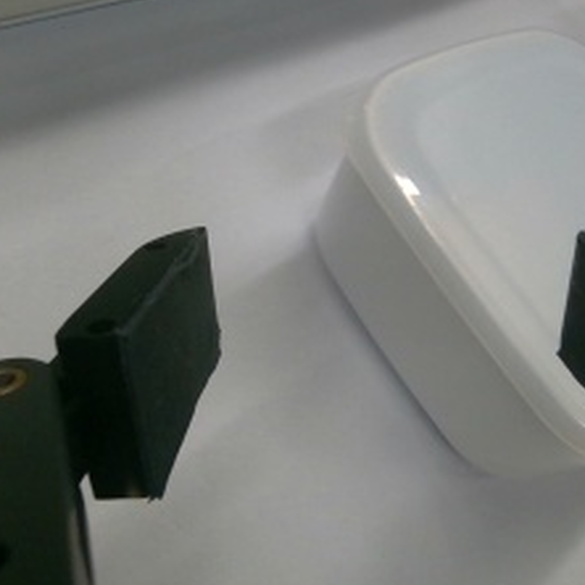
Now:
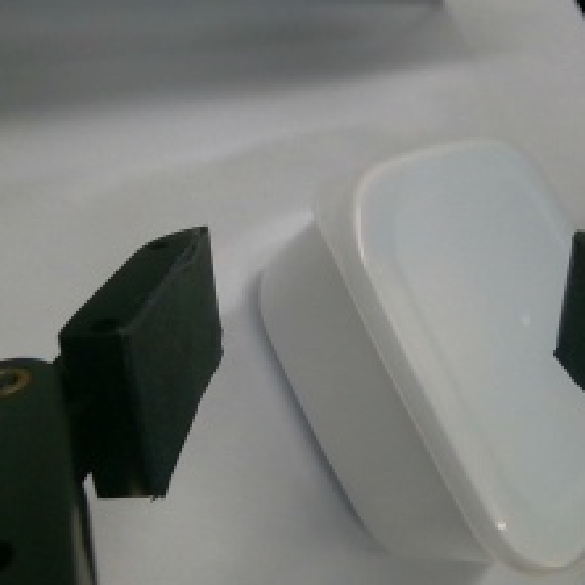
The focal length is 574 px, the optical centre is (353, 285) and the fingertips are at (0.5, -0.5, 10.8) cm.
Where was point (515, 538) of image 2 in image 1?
out of view
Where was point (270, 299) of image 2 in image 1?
[326, 241]
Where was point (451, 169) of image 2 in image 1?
[483, 69]
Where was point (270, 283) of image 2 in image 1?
[323, 228]
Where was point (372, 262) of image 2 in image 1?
[409, 185]
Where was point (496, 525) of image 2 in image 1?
[583, 426]
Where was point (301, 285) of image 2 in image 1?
[350, 224]
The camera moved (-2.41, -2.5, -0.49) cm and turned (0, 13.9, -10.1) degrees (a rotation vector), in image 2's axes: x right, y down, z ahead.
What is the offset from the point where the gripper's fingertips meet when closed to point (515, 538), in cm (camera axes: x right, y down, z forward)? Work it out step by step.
Match in image 1: out of view, so can't triangulate
Depth by eye ~ 14.1 cm
Right of the camera = (x - centre x) * depth / focal length = (515 - 353) * 14.1 / 574 = 4.0 cm
Down from the camera = (y - centre y) * depth / focal length = (538 - 285) * 14.1 / 574 = 6.2 cm
From the fingertips = (right, down, depth) - fingertips = (4.0, 6.2, 14.1) - (0.5, -0.5, 10.8) = (3.5, 6.7, 3.3) cm
Between the fingers? no
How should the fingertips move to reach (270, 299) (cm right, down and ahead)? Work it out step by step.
Match in image 1: (326, 241)
Lens distortion: small
Corrected for the turn = (326, 241) rotated by (0, -13.9, 10.1) degrees = (191, 222)
Shift in x = 191 - 270 = -79 px
Pixels from centre = 191 - 353 = -162 px
Depth = (focal length * move right - pixels from centre * move ahead) / shift = (574 * (-2.41) - (-162) * (-0.49)) / (-79) = (-1383.34 - 79.38) / (-79) = -1462.72 / (-79) = 18.5 cm
Right of the camera = (x - centre x) * depth / focal length = (270 - 353) * 18.5 / 574 = -2.7 cm
Down from the camera = (y - centre y) * depth / focal length = (299 - 285) * 18.5 / 574 = 0.5 cm
From the fingertips = (right, down, depth) - fingertips = (-2.7, 0.5, 18.5) - (0.5, -0.5, 10.8) = (-3.2, 1.0, 7.7) cm
Between the fingers? no
